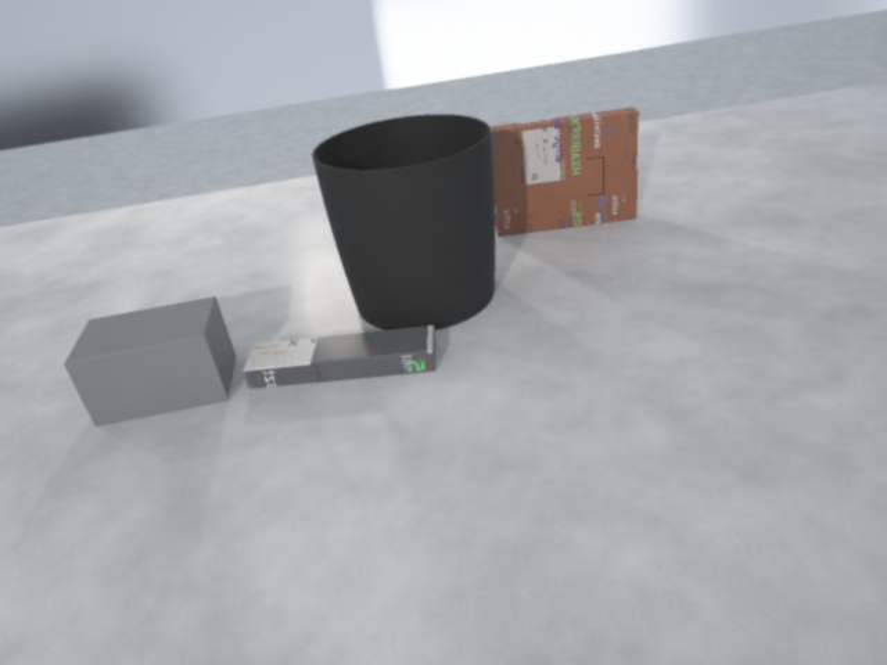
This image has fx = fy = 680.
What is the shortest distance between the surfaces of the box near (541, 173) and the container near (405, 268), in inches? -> 1.6 in
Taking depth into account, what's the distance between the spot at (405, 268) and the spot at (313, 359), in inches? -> 2.7 in
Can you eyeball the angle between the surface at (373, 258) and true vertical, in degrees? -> 4°
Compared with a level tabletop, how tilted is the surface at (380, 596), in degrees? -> 0°
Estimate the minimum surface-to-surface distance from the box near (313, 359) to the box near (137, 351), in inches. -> 0.4 in
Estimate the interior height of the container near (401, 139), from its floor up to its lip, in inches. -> 3.6 in
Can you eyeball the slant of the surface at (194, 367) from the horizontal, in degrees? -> 90°
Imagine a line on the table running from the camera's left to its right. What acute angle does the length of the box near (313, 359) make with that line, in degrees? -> 0°
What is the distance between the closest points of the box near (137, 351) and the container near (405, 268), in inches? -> 2.8 in
